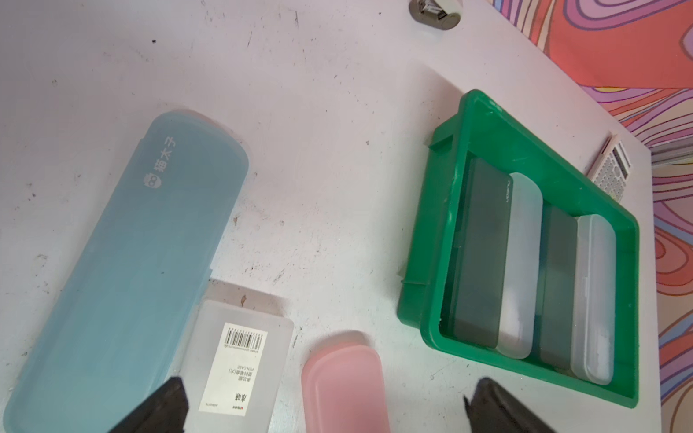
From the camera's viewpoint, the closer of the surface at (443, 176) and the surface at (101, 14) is the surface at (101, 14).
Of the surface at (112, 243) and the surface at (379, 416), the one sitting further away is the surface at (379, 416).
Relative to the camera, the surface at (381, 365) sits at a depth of 28.0 centimetres.
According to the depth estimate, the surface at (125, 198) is 19.1 centimetres from the camera.
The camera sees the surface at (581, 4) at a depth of 48.9 centimetres.
